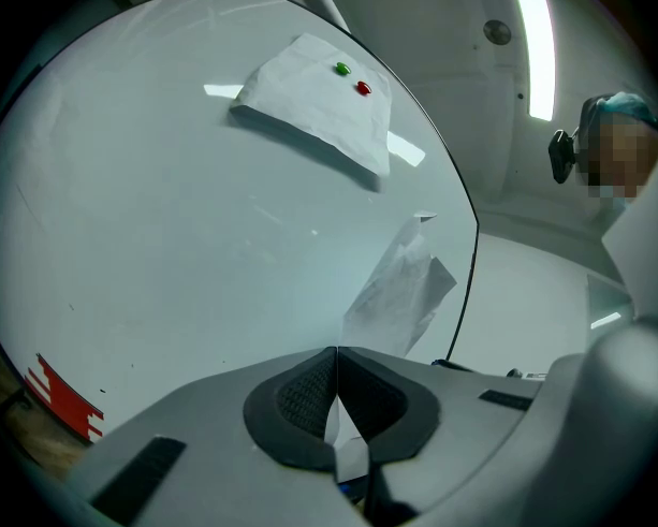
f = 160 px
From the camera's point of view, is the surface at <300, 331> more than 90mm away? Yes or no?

Yes.

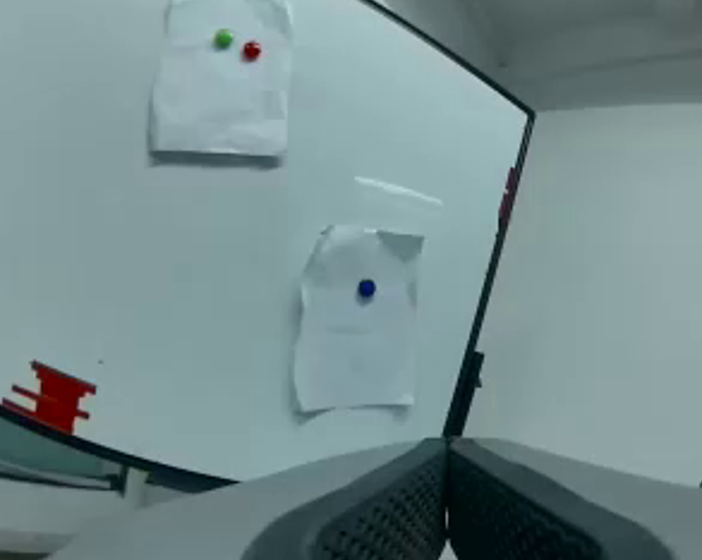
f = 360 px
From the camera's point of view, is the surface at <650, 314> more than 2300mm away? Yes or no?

No.

